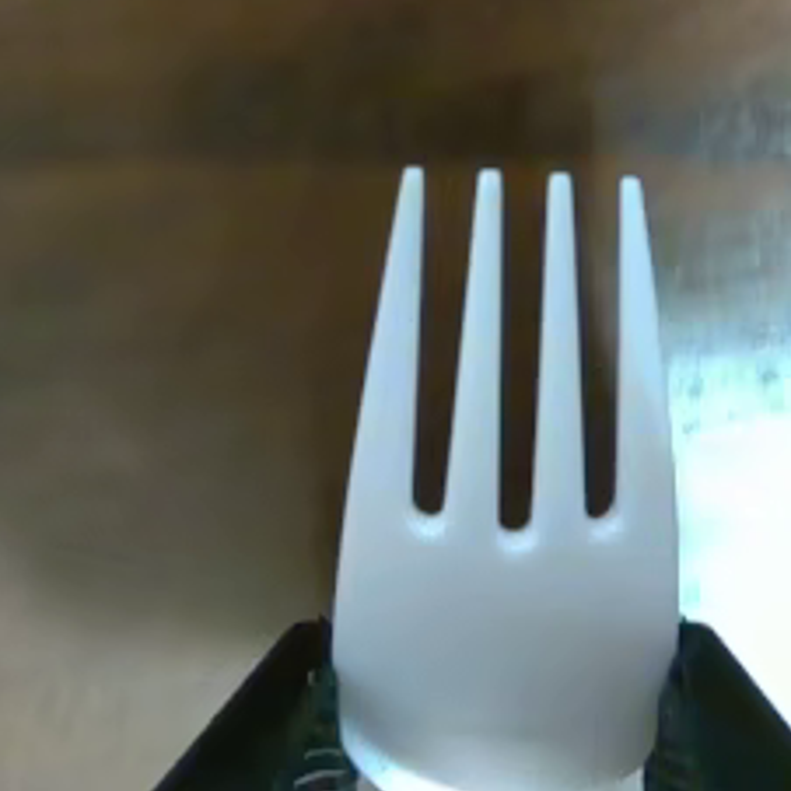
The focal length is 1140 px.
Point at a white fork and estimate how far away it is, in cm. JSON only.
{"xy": [502, 628], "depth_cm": 8.0}
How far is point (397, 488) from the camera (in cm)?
7.8
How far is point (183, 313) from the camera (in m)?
0.090
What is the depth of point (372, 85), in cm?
8.4
